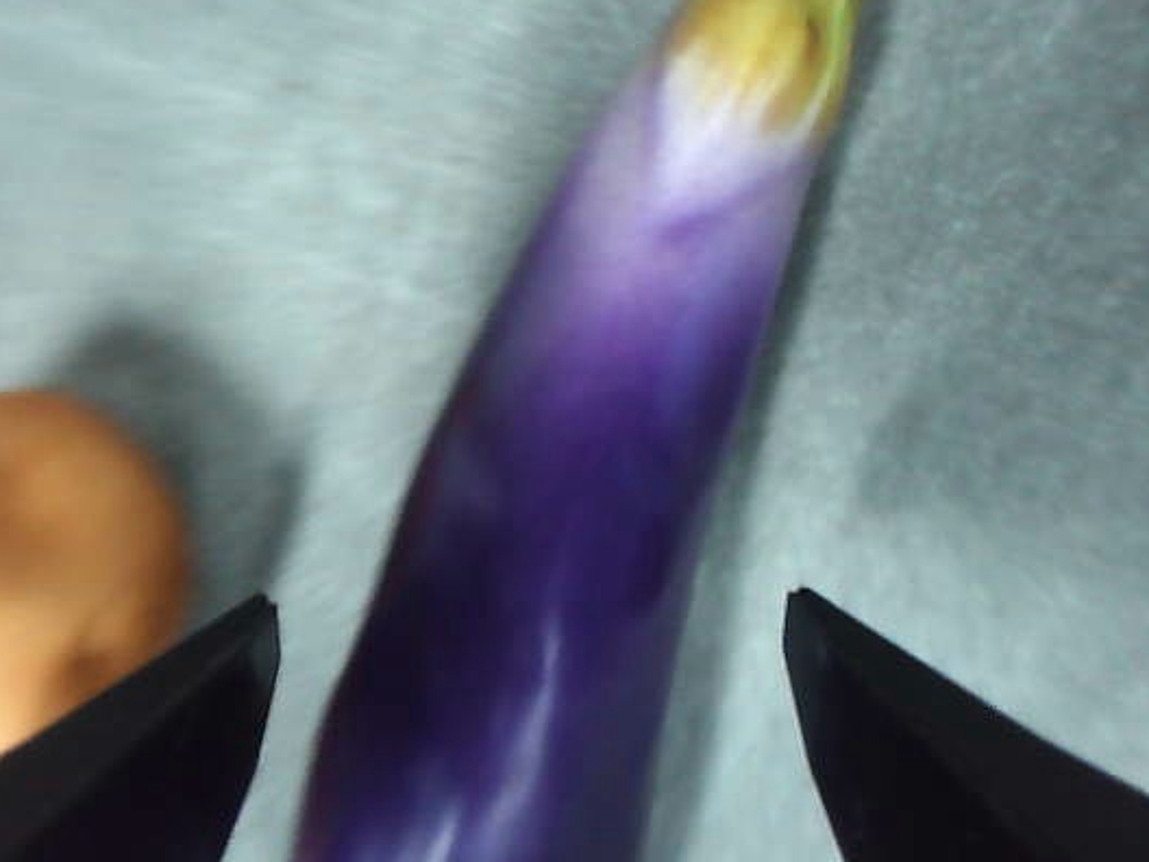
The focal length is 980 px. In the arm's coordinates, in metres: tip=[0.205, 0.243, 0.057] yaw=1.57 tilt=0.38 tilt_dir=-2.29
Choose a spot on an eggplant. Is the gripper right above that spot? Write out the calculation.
Eggplant: pixel (579, 501)
Where the gripper would land: (538, 624)
Gap right in the picture ~ 0.008 m
Gap up in the picture ~ 0.019 m
Picture right, in the arm's axes = (cos(yaw), sin(yaw)) = (cos(1.57), sin(1.57)) = (0.001, 1.000)
Picture up, in the arm's axes = (-sin(yaw), cos(yaw)) = (-1.000, 0.001)
Move = gap right * picture right + gap up * picture up = 0.008 * (0.001, 1.000) + 0.019 * (-1.000, 0.001) = (-0.019, 0.008) m
Goal = tip + move = (0.205, 0.243) + (-0.019, 0.008) = (0.186, 0.251) m
Length of the move = sqrt((-0.019)**2 + 0.008**2) = 0.021 m
Lined up (within 0.02 m)? 0.021 >= 0.02, so no
